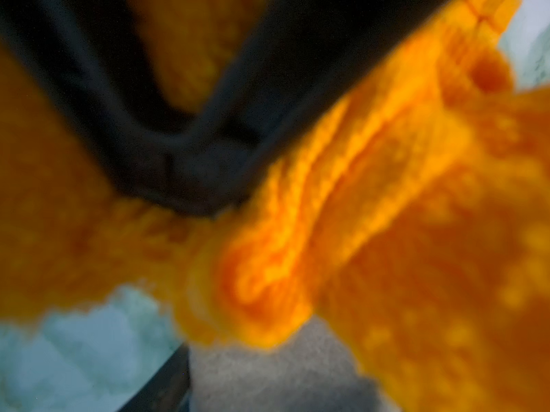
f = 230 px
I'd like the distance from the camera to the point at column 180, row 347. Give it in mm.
92
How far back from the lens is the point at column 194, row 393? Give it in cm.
7.9
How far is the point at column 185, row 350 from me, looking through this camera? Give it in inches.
3.3
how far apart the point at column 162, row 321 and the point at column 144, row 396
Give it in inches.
1.1
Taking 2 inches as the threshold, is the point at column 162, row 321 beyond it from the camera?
Yes
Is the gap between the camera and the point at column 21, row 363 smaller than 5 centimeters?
No
